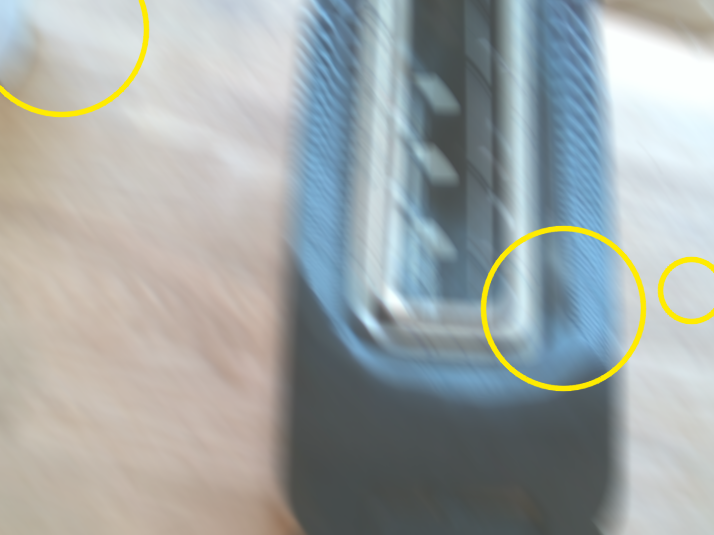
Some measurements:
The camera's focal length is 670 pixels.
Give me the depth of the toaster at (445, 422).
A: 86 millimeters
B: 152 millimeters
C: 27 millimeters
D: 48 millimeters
B
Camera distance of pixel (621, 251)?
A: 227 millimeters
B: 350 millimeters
B
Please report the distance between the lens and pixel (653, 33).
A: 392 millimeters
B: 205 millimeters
A
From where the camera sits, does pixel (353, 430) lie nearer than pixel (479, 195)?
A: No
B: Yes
B
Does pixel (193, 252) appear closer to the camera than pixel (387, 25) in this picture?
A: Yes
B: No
B
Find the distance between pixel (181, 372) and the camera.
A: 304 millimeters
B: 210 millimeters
A
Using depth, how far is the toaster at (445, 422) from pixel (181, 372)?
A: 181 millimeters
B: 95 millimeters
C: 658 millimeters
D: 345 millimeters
A
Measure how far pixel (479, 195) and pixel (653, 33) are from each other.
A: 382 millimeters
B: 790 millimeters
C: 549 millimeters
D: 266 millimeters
D
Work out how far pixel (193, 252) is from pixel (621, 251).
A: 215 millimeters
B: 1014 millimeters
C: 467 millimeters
A
